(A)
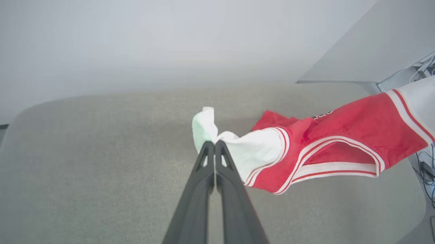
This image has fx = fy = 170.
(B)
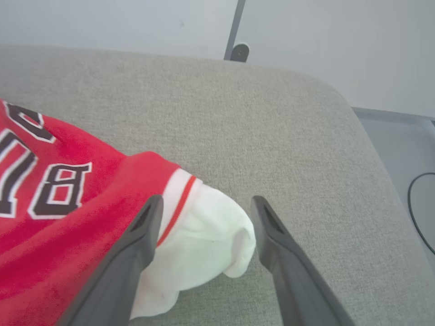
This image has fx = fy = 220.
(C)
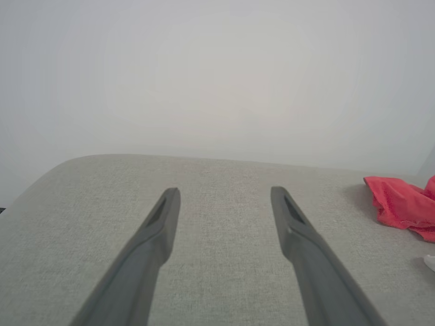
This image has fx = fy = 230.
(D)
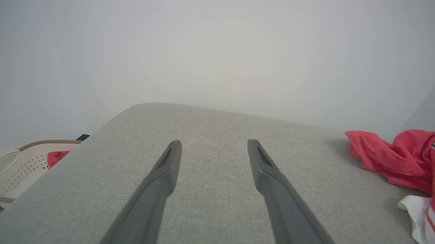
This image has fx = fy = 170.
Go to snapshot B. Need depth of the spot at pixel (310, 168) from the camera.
25.4 cm or so.
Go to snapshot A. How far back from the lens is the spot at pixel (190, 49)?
Depth: 49.0 cm.
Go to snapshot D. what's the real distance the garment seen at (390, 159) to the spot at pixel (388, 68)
I get 46.0 cm.
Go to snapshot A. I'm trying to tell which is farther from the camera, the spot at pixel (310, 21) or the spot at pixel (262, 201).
The spot at pixel (310, 21), it's more distant.
